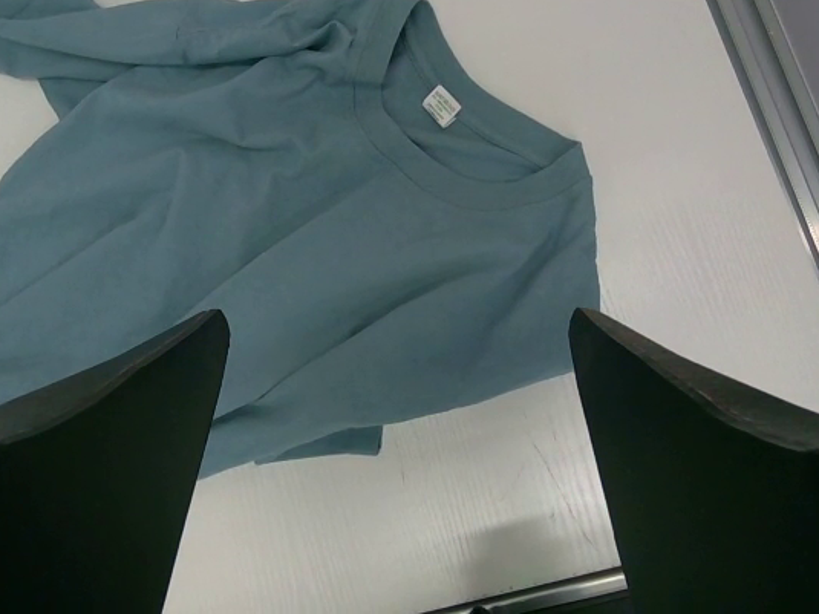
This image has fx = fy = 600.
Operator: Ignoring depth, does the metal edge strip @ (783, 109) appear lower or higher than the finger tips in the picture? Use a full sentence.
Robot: The metal edge strip @ (783, 109) is higher in the picture.
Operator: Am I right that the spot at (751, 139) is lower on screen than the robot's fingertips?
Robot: No.
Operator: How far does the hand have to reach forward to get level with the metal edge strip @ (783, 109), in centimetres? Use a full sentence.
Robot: Looking down the gripper's axis, the fingertips are behind the metal edge strip @ (783, 109) by 26.7 centimetres.
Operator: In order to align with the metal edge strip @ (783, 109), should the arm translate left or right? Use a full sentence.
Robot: Aligning the TCP with the metal edge strip @ (783, 109) requires a shift to the right.
